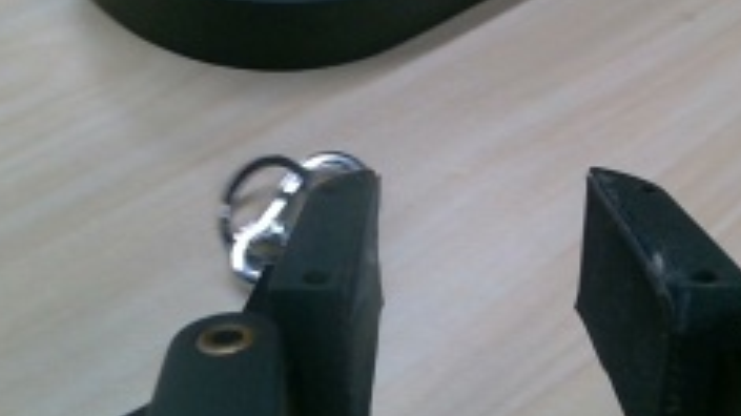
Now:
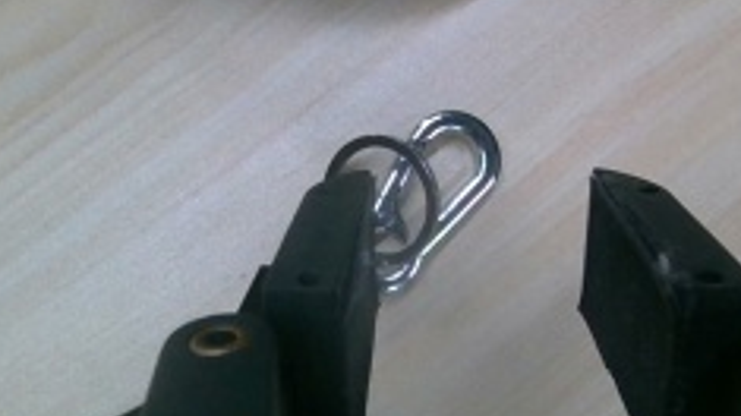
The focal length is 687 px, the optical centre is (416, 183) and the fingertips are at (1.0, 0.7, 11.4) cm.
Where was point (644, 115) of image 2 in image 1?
[500, 170]
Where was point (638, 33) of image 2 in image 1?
[493, 114]
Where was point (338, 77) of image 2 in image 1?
[244, 132]
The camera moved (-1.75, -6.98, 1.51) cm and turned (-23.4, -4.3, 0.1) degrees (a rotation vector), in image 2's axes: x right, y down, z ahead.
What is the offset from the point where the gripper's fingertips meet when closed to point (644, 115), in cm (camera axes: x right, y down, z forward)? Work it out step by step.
Same point in image 1: (500, 170)
Lens distortion: small
Without the rotation = (500, 170) rotated by (23.4, 4.3, -0.1) degrees = (564, -132)
Shift in y = -132 - 115 = -247 px
Pixels from centre = -132 - 183 = -315 px
Depth = (focal length × move down - pixels from centre × move ahead) / shift = (687 × (-6.98) - (-315) × 1.51) / (-247) = (-4795.26 - (-475.65)) / (-247) = -4319.61 / (-247) = 17.5 cm
Right of the camera = (x - centre x) × depth / focal length = (644 - 416) × 17.5 / 687 = 5.8 cm
Down from the camera = (y - centre y) × depth / focal length = (115 - 183) × 17.5 / 687 = -1.7 cm
Offset = (right, down, depth) - fingertips = (5.8, -1.7, 17.5) - (1.0, 0.7, 11.4) = (4.8, -2.4, 6.1) cm
Between the fingers? no
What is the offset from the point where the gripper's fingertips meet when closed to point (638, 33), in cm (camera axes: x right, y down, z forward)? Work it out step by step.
Same point in image 1: (493, 114)
Lens distortion: small
Without the rotation = (493, 114) rotated by (23.4, 4.3, -0.1) degrees = (561, -203)
Shift in y = -203 - 33 = -236 px
Pixels from centre = -203 - 183 = -386 px
Depth = (focal length × move down - pixels from centre × move ahead) / shift = (687 × (-6.98) - (-386) × 1.51) / (-236) = (-4795.26 - (-582.86)) / (-236) = -4212.4 / (-236) = 17.8 cm
Right of the camera = (x - centre x) × depth / focal length = (638 - 416) × 17.8 / 687 = 5.8 cm
Down from the camera = (y - centre y) × depth / focal length = (33 - 183) × 17.8 / 687 = -3.9 cm
Offset = (right, down, depth) - fingertips = (5.8, -3.9, 17.8) - (1.0, 0.7, 11.4) = (4.8, -4.6, 6.4) cm
Between the fingers? no
